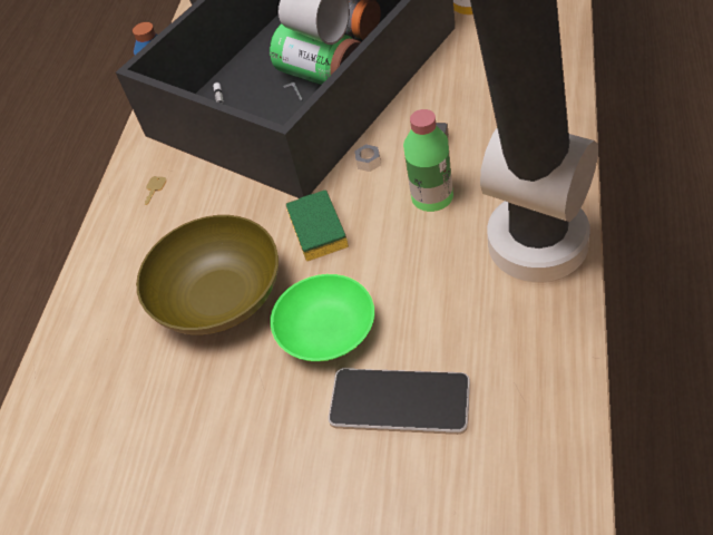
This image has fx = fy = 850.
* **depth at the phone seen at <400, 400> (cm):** 90.8
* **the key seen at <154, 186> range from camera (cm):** 118.5
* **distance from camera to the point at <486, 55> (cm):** 73.3
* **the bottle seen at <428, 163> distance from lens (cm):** 101.3
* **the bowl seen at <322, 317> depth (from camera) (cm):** 99.8
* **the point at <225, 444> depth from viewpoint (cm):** 91.7
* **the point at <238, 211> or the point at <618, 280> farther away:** point at <618, 280>
